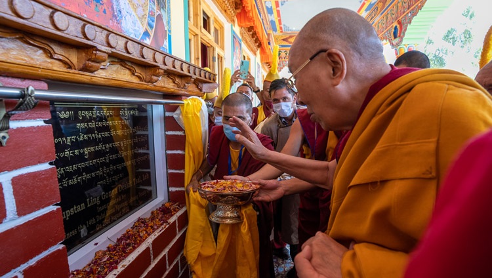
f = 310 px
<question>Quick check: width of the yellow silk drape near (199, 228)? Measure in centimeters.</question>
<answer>around 29.2 centimeters</answer>
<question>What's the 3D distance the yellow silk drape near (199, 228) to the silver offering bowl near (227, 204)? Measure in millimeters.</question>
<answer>around 209 millimeters</answer>
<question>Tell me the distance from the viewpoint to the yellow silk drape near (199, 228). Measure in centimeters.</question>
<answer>around 134.1 centimeters</answer>
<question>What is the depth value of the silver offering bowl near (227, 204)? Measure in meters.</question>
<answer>around 1.233 meters</answer>
